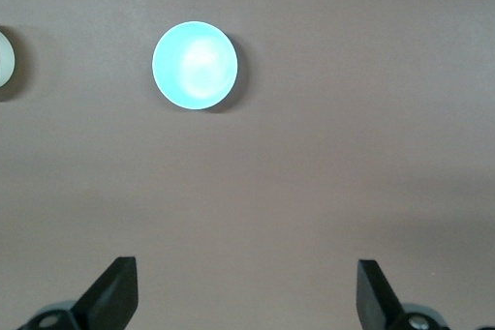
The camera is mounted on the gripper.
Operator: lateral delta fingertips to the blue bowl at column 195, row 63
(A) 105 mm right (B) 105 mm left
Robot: (B) 105 mm left
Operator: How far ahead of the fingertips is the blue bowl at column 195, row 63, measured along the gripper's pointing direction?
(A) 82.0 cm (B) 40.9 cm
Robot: (B) 40.9 cm
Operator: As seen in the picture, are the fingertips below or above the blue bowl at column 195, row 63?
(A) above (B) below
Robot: (B) below
